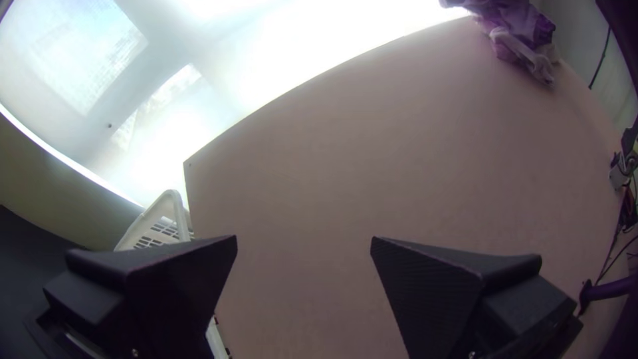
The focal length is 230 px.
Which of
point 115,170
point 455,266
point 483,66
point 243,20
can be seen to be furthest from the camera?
point 115,170

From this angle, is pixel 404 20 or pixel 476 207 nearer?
pixel 476 207

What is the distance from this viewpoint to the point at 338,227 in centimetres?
34.0

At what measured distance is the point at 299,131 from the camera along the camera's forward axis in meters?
0.445

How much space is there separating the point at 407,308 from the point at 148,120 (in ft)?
2.362

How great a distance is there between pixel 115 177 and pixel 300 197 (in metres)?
0.702

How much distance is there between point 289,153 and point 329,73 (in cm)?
23.0

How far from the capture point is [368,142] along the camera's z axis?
0.384 metres

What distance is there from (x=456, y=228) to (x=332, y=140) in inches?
10.21

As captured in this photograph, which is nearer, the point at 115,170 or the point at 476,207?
the point at 476,207

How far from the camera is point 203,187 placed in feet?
1.544

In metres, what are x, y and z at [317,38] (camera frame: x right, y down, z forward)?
(0.041, -0.416, 0.563)

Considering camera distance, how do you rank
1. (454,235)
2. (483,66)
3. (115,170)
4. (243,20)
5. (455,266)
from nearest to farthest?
(455,266) < (454,235) < (483,66) < (243,20) < (115,170)

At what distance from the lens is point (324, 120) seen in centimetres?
43.6

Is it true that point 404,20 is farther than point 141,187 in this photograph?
No

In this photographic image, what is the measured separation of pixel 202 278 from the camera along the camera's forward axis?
7.3 cm

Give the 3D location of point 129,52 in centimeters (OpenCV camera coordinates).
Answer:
(-42.8, -32.6, 37.4)

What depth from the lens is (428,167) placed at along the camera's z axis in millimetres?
329

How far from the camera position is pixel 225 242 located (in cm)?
9.4

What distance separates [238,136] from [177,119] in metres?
0.255

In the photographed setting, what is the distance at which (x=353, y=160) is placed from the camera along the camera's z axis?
1.244ft

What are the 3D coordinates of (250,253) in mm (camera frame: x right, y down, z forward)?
(-88, 117, 368)

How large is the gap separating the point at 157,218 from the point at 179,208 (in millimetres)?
133
